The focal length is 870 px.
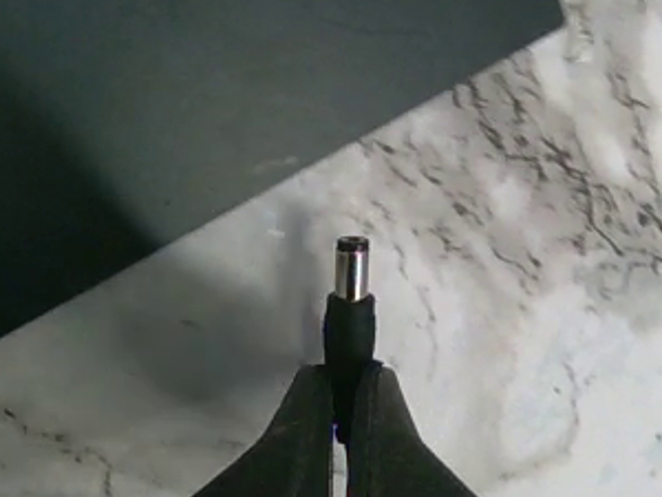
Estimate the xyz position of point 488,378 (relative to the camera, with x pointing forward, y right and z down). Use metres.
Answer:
(0.175, 0.032, 0.027)

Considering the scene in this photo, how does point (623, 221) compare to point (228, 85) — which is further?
point (623, 221)

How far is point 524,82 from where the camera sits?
158 mm

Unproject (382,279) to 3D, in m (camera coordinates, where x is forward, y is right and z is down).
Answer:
(0.159, 0.010, 0.006)

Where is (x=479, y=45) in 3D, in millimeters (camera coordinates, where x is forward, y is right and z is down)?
(124, 21, -29)

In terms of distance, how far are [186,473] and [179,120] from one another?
0.072 metres

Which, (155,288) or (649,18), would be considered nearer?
(155,288)

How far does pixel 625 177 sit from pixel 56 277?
114 mm

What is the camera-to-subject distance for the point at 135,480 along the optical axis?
153 mm

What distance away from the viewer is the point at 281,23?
0.371ft

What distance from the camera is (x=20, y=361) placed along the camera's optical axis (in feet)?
0.457

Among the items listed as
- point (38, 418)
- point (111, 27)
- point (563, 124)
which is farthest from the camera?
point (563, 124)

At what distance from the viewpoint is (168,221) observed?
115mm

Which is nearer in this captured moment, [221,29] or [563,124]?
[221,29]

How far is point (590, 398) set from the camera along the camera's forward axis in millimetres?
187

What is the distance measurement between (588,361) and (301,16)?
0.106 metres

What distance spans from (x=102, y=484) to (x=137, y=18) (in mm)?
83

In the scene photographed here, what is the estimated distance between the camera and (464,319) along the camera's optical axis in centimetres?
16.9

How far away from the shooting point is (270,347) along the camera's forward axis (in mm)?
155

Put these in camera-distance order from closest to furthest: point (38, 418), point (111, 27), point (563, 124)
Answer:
point (111, 27) < point (38, 418) < point (563, 124)

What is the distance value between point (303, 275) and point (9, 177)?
5.9 cm

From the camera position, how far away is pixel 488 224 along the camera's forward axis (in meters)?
0.164
